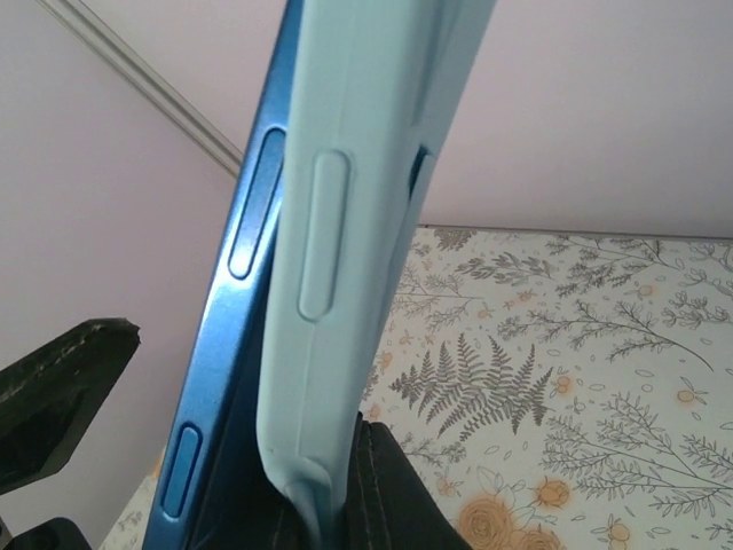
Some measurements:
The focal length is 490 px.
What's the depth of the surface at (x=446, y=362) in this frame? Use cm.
The depth is 47.0 cm.
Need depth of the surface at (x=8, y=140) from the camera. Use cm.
Roughly 56.6 cm.
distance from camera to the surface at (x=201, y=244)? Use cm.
Estimated at 73.9 cm.
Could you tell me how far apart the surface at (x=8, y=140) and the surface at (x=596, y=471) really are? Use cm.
Estimated: 70.2 cm.
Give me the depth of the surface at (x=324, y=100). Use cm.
Estimated at 4.7 cm.
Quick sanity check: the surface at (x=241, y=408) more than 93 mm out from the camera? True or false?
False
